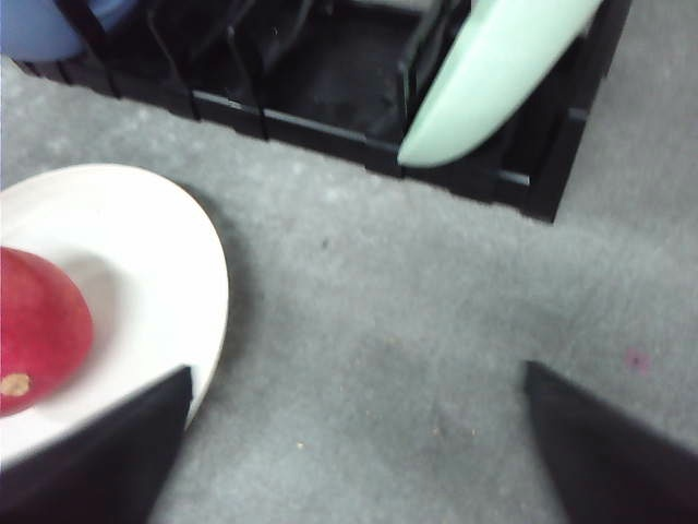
Q: Between pixel (536, 392) and pixel (399, 120), which is nearer the lens?
A: Pixel (536, 392)
Q: camera to pixel (173, 197) longer than camera to pixel (33, 171)? (Y/N)
A: N
Q: Estimate the true distance between pixel (44, 331) and pixel (399, 120). Use cm.
A: 19.4cm
Q: In three-dimensional space, how far apart are pixel (536, 392) and pixel (173, 197), in cm?
A: 22.4cm
Q: How much distance lies between pixel (10, 45) and pixel (33, 171), point to point, in cm?
A: 7.9cm
